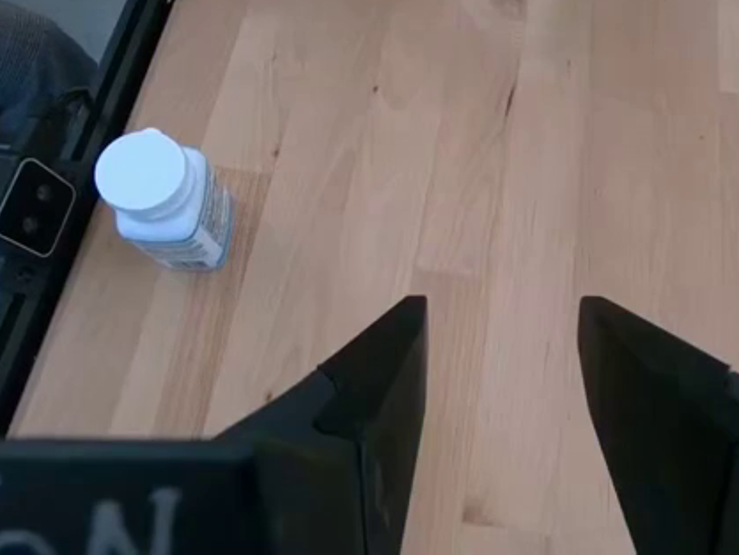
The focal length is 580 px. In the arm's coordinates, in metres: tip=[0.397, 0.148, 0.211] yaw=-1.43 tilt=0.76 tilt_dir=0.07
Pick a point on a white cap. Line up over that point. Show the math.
White cap: pixel (142, 164)
Going straight down, the gripper lands at: (442, 426)
Offset right in the picture ~ -0.141 m
Offset up in the picture ~ 0.104 m
Picture right, in the arm's axes = (cos(yaw), sin(yaw)) = (cos(-1.43), sin(-1.43)) = (0.140, -0.990)
Picture up, in the arm's axes = (-sin(yaw), cos(yaw)) = (0.990, 0.140)
Move = offset right * picture right + offset up * picture up = -0.141 * (0.140, -0.990) + 0.104 * (0.990, 0.140) = (0.083, 0.154) m
Goal = tip + move = (0.397, 0.148) + (0.083, 0.154) = (0.480, 0.302) m
Length of the move = sqrt(0.083**2 + 0.154**2) = 0.175 m
Lined up before the move (within 0.02 m)? 0.175 >= 0.02, so no
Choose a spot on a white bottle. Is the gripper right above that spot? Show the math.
White bottle: pixel (165, 197)
Going straight down, the gripper lands at: (442, 426)
Offset right in the picture ~ -0.129 m
Offset up in the picture ~ 0.088 m
Picture right, in the arm's axes = (cos(yaw), sin(yaw)) = (cos(-1.43), sin(-1.43)) = (0.140, -0.990)
Picture up, in the arm's axes = (-sin(yaw), cos(yaw)) = (0.990, 0.140)
Move = offset right * picture right + offset up * picture up = -0.129 * (0.140, -0.990) + 0.088 * (0.990, 0.140) = (0.069, 0.140) m
Goal = tip + move = (0.397, 0.148) + (0.069, 0.140) = (0.466, 0.288) m
Length of the move = sqrt(0.069**2 + 0.140**2) = 0.156 m
Lined up (within 0.02 m)? 0.156 >= 0.02, so no
